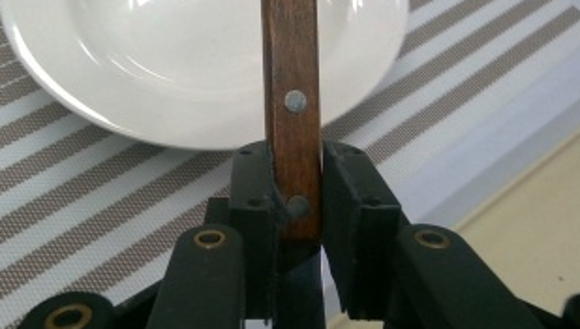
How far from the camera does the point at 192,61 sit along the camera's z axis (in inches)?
8.77

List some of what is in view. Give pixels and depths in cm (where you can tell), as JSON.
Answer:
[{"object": "white plate", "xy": [167, 42], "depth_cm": 22.6}, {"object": "large empty beige tray", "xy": [571, 200], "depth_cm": 23.3}, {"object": "brown wooden handle", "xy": [290, 59]}]

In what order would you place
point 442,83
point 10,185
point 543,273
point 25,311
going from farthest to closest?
1. point 442,83
2. point 543,273
3. point 10,185
4. point 25,311

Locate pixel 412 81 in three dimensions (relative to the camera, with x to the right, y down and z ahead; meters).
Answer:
(0.072, -0.049, 0.251)

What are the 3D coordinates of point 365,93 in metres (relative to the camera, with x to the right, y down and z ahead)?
(0.035, -0.034, 0.197)

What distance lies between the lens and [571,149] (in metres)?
0.246

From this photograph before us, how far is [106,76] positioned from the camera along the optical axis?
0.189m

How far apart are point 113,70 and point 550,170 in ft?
0.788

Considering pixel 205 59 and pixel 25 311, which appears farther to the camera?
pixel 205 59

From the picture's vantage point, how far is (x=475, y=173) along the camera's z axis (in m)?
0.233

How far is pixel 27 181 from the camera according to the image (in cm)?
18.6

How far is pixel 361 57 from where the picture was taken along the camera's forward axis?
0.212 metres

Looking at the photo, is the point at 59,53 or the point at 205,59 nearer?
the point at 59,53

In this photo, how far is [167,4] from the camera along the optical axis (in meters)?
0.237

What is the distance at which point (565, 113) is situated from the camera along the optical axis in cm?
26.1

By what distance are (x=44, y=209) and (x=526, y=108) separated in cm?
27.5

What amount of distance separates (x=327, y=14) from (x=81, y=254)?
184 millimetres

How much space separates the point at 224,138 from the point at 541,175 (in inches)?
6.97
